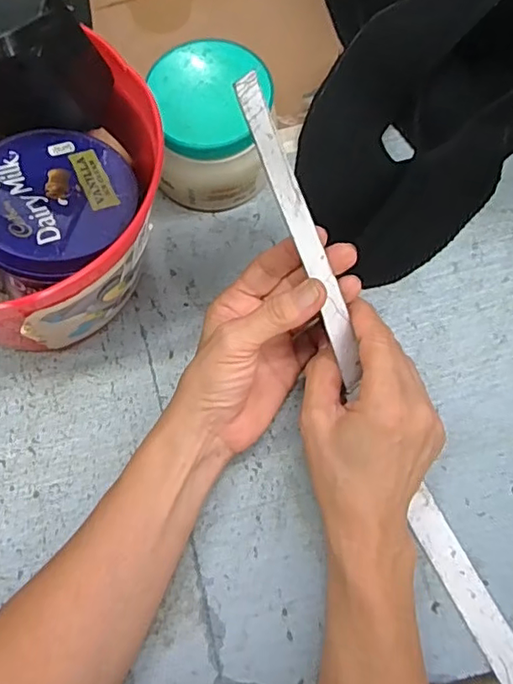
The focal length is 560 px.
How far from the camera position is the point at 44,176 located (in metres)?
0.301

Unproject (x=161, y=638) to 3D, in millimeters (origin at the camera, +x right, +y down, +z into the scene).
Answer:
(-62, 188, 380)

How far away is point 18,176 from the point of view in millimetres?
297

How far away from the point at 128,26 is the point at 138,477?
1.333ft

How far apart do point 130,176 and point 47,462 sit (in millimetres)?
214

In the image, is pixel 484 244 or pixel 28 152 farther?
pixel 484 244

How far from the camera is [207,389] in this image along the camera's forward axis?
34.1cm

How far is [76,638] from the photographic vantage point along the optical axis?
0.327m

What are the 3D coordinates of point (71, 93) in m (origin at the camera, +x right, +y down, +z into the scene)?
(-0.104, -0.140, 0.296)

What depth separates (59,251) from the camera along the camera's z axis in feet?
0.933

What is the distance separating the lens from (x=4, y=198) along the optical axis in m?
0.288

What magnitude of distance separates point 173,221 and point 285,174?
0.162 m

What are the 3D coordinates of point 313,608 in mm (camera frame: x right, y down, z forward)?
(34, 169, 389)

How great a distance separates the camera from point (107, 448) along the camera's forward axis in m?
0.405

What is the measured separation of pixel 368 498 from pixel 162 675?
17.4cm

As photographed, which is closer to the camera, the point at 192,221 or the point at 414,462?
the point at 414,462

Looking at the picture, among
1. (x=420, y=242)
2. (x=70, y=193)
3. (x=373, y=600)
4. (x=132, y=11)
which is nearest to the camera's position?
(x=70, y=193)

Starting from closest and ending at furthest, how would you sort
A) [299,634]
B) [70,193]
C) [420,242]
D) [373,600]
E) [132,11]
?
[70,193] < [373,600] < [299,634] < [420,242] < [132,11]

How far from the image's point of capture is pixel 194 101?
0.375 meters

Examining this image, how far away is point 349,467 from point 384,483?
0.072 feet

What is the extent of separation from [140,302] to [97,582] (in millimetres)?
193

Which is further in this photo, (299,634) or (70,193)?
(299,634)

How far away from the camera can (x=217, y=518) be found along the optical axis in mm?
398
